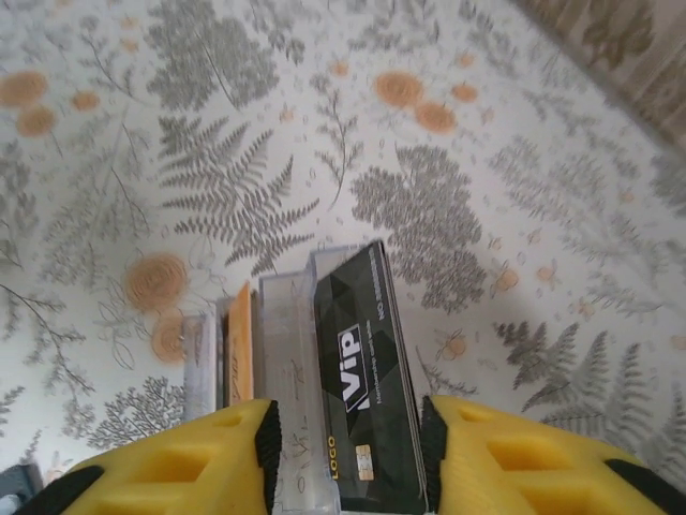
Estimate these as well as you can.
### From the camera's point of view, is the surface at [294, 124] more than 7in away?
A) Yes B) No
A)

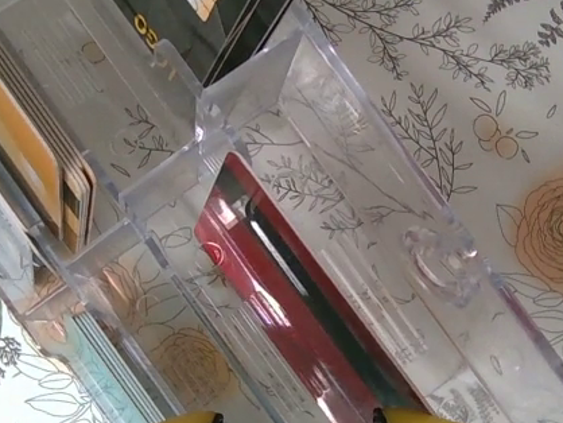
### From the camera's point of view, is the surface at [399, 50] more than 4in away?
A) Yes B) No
A)

